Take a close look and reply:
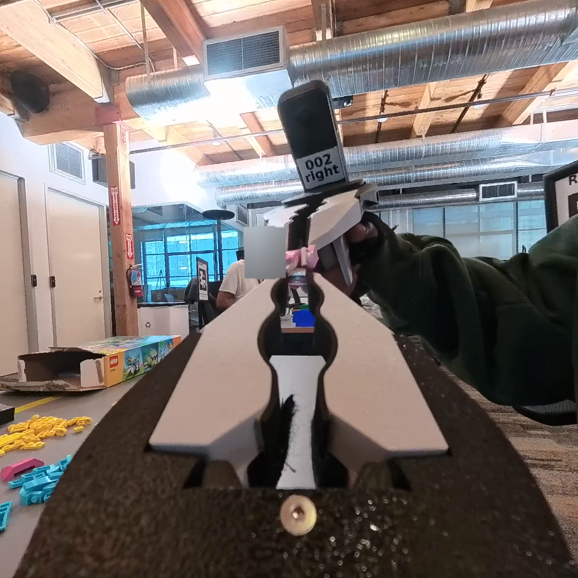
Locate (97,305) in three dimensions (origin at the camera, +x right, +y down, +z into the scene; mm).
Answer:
(-3004, 289, 4815)

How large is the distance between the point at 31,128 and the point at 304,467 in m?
5.190

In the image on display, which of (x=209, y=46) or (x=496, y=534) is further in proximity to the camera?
(x=209, y=46)

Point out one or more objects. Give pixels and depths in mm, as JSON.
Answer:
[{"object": "lego box", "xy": [98, 362], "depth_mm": 535}]

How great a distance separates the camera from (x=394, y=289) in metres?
0.292

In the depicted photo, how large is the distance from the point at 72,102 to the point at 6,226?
1.652 metres

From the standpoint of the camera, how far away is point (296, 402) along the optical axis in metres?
0.433

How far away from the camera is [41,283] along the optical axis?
3935 millimetres

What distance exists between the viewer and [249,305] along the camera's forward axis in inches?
4.26

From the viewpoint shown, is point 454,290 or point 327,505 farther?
point 454,290

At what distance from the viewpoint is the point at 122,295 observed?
11.687 feet

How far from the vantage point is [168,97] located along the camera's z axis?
2819 millimetres

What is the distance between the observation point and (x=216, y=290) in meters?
2.759

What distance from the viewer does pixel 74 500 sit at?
0.175 feet

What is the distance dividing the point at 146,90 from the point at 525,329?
3446mm

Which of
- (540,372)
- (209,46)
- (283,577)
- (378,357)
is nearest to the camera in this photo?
(283,577)

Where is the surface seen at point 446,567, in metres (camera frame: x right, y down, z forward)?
(0.023, 0.041, 0.041)

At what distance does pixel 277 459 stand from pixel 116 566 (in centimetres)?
26.3
